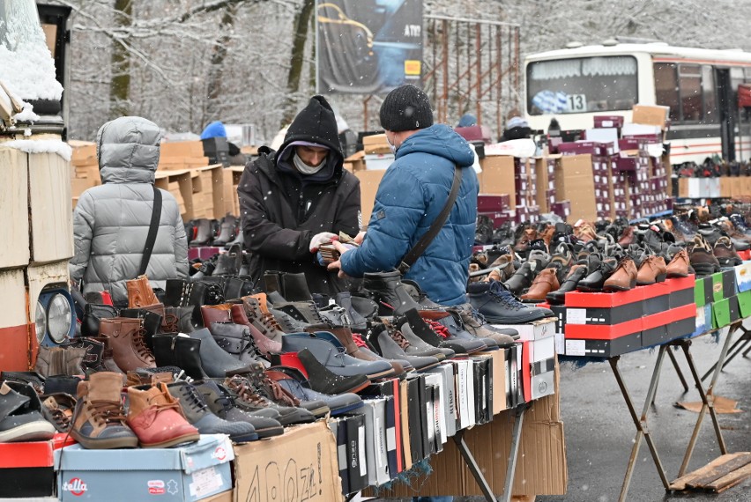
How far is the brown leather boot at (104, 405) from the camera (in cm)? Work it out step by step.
Edges: (104, 371), (104, 449)
Actual span across the view ≈ 20.2 cm
Span in the image = 449 − 371 = 78 px
Focal length ≈ 2330 px
Distance = focal length × actual span ÷ span in the image = 2330 × 20.2 ÷ 78 = 603.4 cm
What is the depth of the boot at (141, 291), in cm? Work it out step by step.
Edges: (128, 302), (160, 303)
Actual span across the view ≈ 11.9 cm
Span in the image = √((160 − 128)² + (303 − 302)²) = 32 px
Distance = focal length × actual span ÷ span in the image = 2330 × 11.9 ÷ 32 = 866.5 cm
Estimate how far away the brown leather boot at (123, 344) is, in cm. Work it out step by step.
Edges: (116, 317), (133, 371)
Actual span across the view ≈ 18.2 cm
Span in the image = √((133 − 116)² + (371 − 317)²) = 57 px
Distance = focal length × actual span ÷ span in the image = 2330 × 18.2 ÷ 57 = 744.0 cm
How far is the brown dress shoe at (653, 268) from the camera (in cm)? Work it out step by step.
Edges: (637, 270), (666, 270)
Actual span across the view ≈ 16.7 cm
Span in the image = 666 − 637 = 29 px
Distance = focal length × actual span ÷ span in the image = 2330 × 16.7 ÷ 29 = 1341.8 cm
